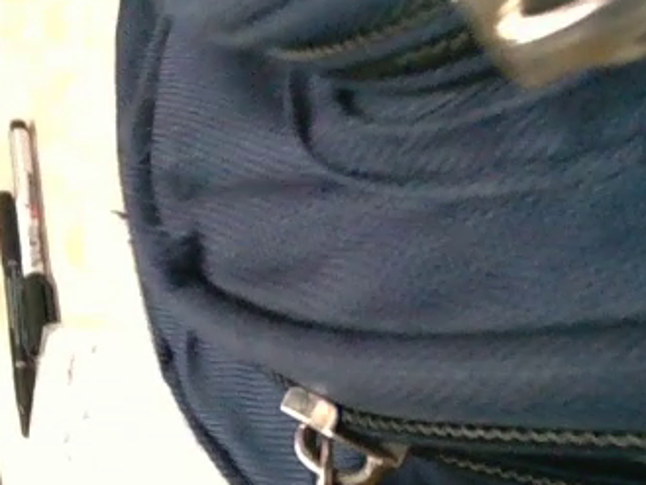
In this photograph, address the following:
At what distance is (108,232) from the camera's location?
1.173 ft

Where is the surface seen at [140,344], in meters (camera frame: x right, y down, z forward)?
(-0.076, 0.043, 0.320)

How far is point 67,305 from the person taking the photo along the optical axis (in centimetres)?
36.8

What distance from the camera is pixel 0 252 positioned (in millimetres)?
406

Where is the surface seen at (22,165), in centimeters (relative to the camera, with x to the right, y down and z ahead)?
(-16.3, -4.1, 41.7)

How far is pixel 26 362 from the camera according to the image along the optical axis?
0.370 metres

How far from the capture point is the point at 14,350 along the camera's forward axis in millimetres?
375

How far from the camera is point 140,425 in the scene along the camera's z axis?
309mm

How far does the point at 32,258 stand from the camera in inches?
15.23

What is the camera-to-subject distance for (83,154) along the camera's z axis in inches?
15.33

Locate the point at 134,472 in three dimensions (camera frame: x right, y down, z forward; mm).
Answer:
(-76, 93, 307)

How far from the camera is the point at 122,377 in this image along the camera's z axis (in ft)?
1.057
